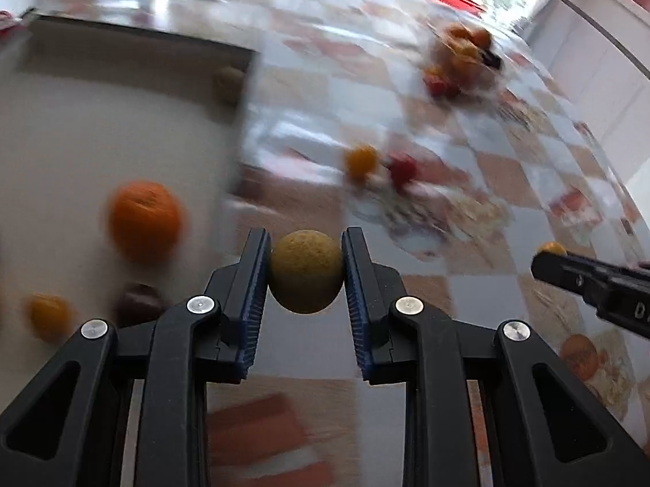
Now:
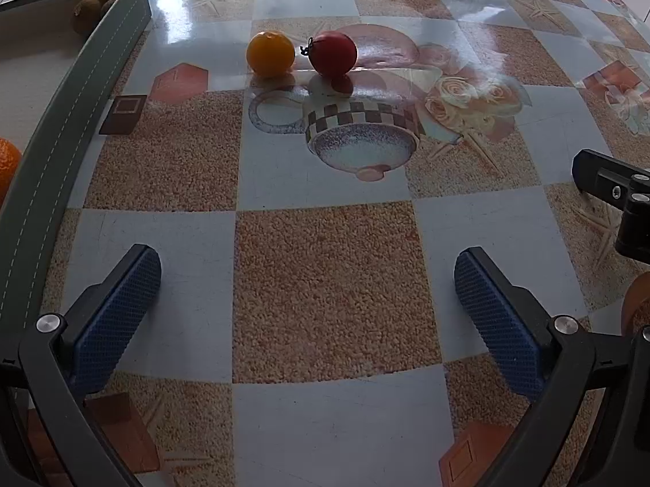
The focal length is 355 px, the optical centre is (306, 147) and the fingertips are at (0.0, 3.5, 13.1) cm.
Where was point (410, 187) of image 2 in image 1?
[445, 268]
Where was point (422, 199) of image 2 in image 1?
[452, 276]
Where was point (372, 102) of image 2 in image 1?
[422, 209]
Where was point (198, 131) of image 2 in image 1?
[313, 210]
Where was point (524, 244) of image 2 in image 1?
[504, 308]
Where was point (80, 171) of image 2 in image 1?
[222, 223]
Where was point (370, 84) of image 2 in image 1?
[420, 195]
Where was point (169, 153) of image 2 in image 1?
[294, 223]
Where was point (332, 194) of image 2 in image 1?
[403, 267]
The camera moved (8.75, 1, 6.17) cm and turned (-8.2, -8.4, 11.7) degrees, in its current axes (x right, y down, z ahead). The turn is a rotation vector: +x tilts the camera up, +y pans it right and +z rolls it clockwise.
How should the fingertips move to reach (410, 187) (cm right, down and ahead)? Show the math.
Same point in image 1: (445, 268)
Lens distortion: too large to triangulate
Depth by eye ~ 13.5 cm
Right of the camera ~ 4.1 cm
Down from the camera ~ 1.6 cm
Offset = (right, down, depth) - fingertips = (4.1, 1.6, 13.5) - (0.0, 3.5, 13.1) = (4.1, -1.9, 0.4) cm
Is that point where the fingertips would close? maybe
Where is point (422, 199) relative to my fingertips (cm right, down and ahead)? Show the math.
Same point in image 1: (452, 276)
Lens distortion: too large to triangulate
Depth by eye ~ 13.1 cm
Right of the camera ~ 4.5 cm
Down from the camera ~ 2.0 cm
Offset = (right, down, depth) - fingertips = (4.5, 2.0, 13.1) - (0.0, 3.5, 13.1) = (4.5, -1.5, 0.0) cm
Is that point where the fingertips would close? maybe
